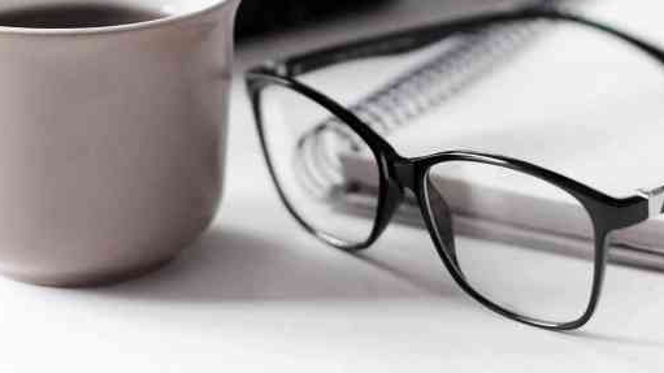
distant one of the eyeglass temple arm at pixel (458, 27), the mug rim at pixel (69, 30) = The eyeglass temple arm.
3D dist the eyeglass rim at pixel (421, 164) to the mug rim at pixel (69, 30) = 0.106 m.
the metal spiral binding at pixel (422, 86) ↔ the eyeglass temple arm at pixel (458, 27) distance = 0.044 m.
